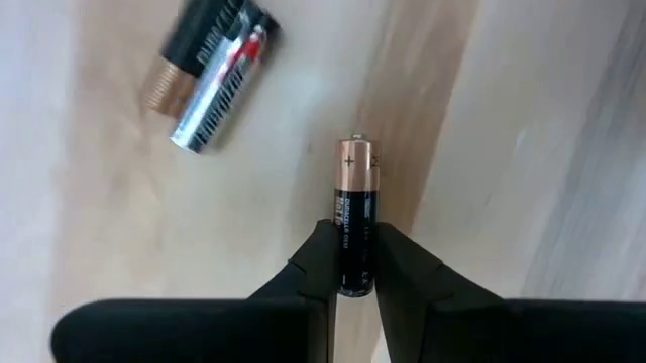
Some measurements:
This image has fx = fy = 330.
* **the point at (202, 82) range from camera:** 98 mm
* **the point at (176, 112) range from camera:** 104 mm
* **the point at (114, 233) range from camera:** 121 mm
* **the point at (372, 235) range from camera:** 97 mm
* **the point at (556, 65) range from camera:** 101 mm
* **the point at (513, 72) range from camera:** 102 mm
